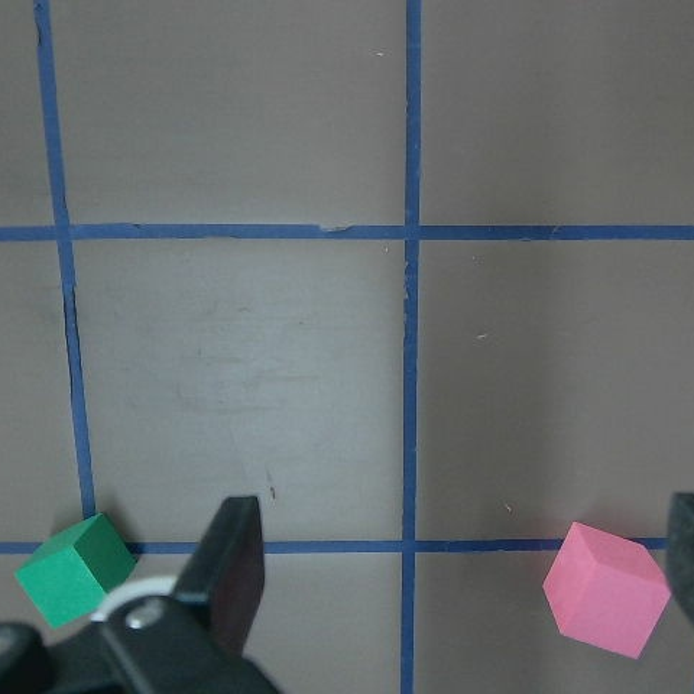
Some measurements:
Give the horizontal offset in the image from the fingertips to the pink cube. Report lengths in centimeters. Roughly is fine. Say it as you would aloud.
Right: eleven centimetres
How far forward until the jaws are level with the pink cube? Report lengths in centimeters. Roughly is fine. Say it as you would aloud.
Twenty-seven centimetres
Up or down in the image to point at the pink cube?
Down
